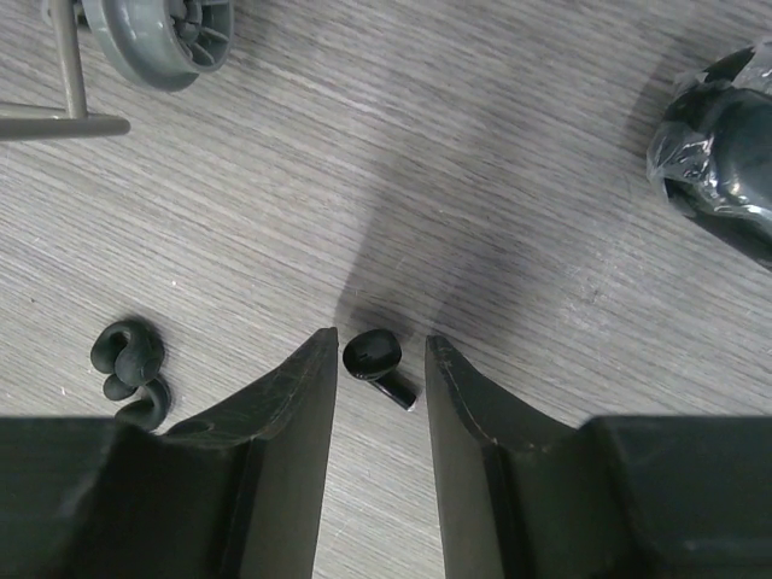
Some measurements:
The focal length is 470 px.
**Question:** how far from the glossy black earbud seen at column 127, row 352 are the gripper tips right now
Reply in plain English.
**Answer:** The distance from the fingertips to the glossy black earbud seen at column 127, row 352 is 9.1 centimetres.

